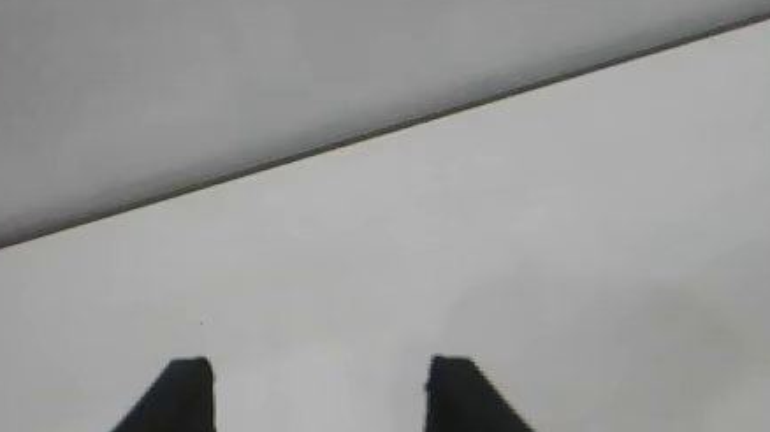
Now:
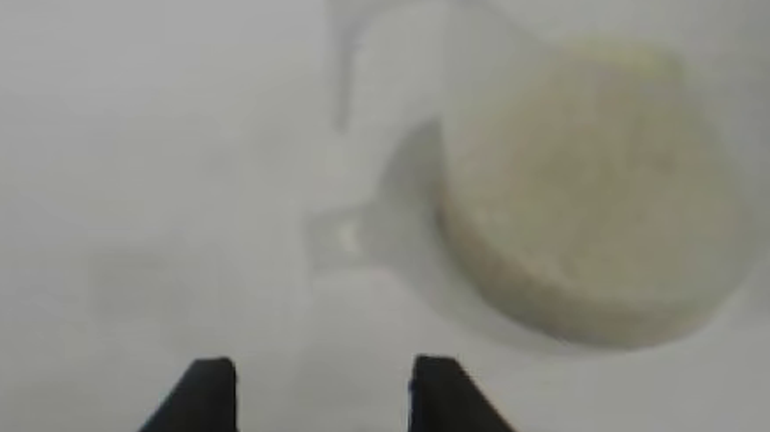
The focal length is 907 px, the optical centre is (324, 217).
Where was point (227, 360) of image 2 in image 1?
on the gripper
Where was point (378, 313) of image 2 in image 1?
out of view
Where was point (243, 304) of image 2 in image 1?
out of view
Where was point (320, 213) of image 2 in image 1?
out of view
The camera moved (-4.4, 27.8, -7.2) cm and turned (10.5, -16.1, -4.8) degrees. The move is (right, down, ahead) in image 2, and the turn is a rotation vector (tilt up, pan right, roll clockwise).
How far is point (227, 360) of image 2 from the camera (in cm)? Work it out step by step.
Match in image 1: it moves with the camera, so can't triangulate
Estimated depth ≈ 11.7 cm
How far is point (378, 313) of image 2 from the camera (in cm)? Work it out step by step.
Match in image 1: out of view, so can't triangulate
Estimated depth ≈ 18.9 cm
